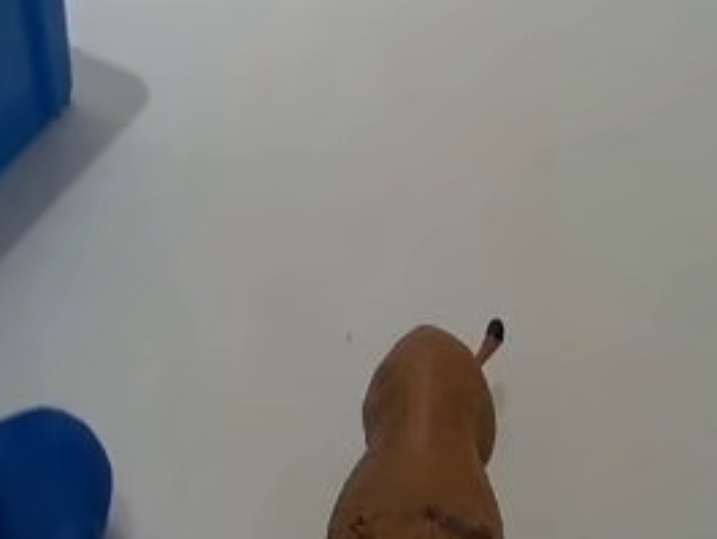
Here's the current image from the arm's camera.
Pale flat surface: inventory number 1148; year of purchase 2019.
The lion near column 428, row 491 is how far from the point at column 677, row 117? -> ~8.4 inches
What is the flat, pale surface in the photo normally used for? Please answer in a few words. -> Placing objects on
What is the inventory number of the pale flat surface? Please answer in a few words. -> Inventory number 1148
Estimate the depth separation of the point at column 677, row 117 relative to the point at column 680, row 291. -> ~2.2 inches
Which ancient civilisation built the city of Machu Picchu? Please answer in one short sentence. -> Machu Picchu was built by the Inca civilisation.
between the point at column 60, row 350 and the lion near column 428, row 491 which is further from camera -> The point at column 60, row 350
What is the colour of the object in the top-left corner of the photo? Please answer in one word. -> Blue
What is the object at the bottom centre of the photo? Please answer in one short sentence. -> It appears to be a brown toy lion with a dark-tipped tail.
